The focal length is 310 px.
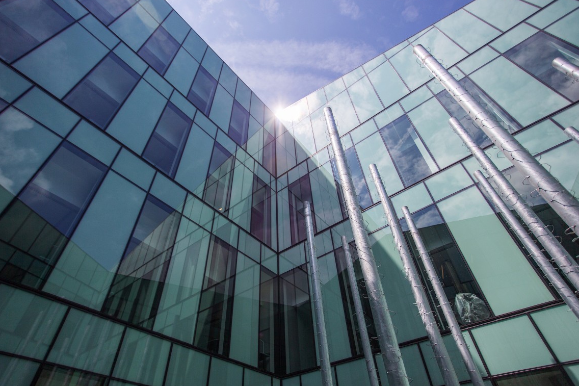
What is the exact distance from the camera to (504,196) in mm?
9811

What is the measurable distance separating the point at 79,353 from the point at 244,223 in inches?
439

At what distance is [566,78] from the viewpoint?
51.0 ft

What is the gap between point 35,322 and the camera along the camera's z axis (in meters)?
8.38

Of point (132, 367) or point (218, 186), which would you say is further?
point (218, 186)

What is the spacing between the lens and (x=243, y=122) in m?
24.9

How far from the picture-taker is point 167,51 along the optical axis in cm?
2028

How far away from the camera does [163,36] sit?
20.6m

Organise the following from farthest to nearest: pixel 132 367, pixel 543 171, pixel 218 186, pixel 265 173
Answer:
pixel 265 173, pixel 218 186, pixel 132 367, pixel 543 171

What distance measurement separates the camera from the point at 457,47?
2197 centimetres

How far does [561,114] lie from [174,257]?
60.7 feet

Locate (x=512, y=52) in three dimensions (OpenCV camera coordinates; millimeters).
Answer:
(12860, -8113, 18911)

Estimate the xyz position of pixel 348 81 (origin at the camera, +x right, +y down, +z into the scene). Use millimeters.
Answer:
(5295, -10016, 28643)

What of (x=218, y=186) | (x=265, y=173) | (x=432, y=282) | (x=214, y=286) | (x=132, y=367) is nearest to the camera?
(x=132, y=367)

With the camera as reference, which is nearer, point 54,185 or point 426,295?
point 54,185

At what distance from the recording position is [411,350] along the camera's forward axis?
1312 centimetres

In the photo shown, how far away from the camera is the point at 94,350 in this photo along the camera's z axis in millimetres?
9350

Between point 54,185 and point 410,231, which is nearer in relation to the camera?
point 54,185

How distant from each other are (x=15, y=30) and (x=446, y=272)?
20.3 metres

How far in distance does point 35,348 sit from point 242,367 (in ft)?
28.0

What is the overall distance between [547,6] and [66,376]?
28871mm

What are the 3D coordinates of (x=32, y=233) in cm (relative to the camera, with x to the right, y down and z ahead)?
(-798, 127, 927)

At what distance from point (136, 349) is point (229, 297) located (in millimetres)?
5347
